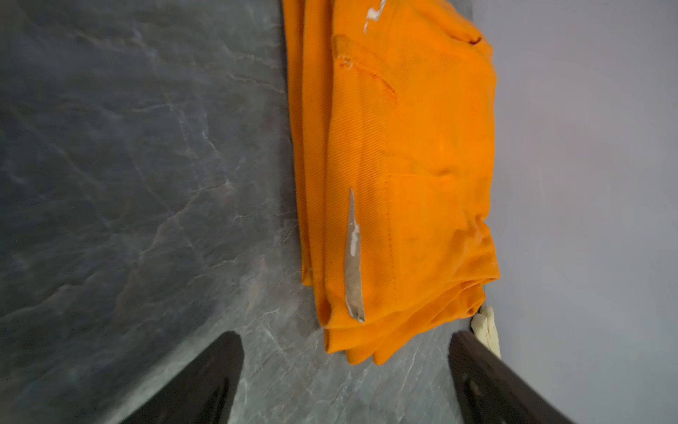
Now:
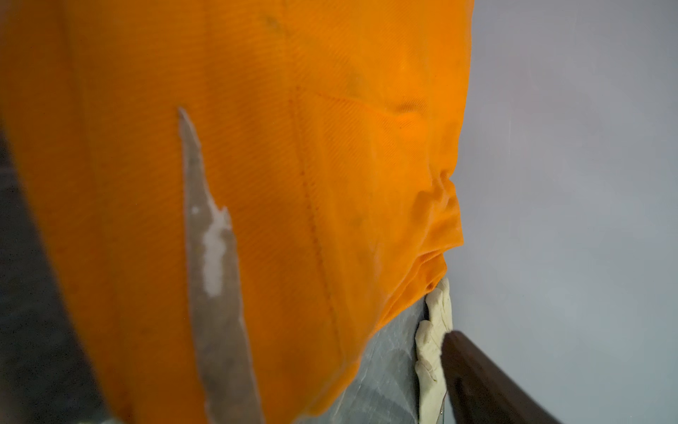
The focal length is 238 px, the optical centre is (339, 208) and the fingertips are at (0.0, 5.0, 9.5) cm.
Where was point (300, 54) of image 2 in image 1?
[391, 161]
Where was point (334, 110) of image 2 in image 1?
[403, 182]
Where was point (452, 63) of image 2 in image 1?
[478, 137]
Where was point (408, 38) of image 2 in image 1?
[444, 130]
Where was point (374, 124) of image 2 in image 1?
[424, 185]
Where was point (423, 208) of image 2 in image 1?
[459, 241]
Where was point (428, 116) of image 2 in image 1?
[461, 175]
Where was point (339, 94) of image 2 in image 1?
[406, 173]
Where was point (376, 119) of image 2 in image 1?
[425, 182]
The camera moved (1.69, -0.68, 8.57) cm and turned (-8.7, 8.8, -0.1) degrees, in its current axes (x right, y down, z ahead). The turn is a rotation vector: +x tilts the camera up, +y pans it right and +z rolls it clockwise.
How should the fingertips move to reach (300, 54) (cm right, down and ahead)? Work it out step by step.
Same point in image 1: (391, 161)
Lens distortion: small
Corrected for the turn = (391, 161) rotated by (8.7, -8.8, 0.1) degrees = (355, 123)
Parallax in y = 123 - 54 = 69 px
Pixels from centre = 123 - 208 = -85 px
Depth = (focal length * move down - pixels from centre * move ahead) / parallax = (238 * (-0.68) - (-85) * 8.57) / 69 = (-161.84 - (-728.45)) / 69 = 566.61 / 69 = 8.2 cm
Right of the camera ≈ -1.4 cm
Down from the camera ≈ -5.0 cm
From the fingertips = (right, down, depth) - fingertips = (-1.4, -5.0, 8.2) - (0.0, 5.0, 9.5) = (-1.4, -10.0, -1.3) cm
Would the fingertips close on that exact spot? no
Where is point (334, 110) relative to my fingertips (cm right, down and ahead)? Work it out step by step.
Same point in image 1: (403, 182)
Lens distortion: small, but non-square pixels can throw off triangulation
Depth by eye ≈ 9.0 cm
Right of the camera ≈ -0.2 cm
Down from the camera ≈ -3.5 cm
From the fingertips = (right, down, depth) - fingertips = (-0.2, -3.5, 9.0) - (0.0, 5.0, 9.5) = (-0.2, -8.5, -0.5) cm
Would the fingertips close on that exact spot? no
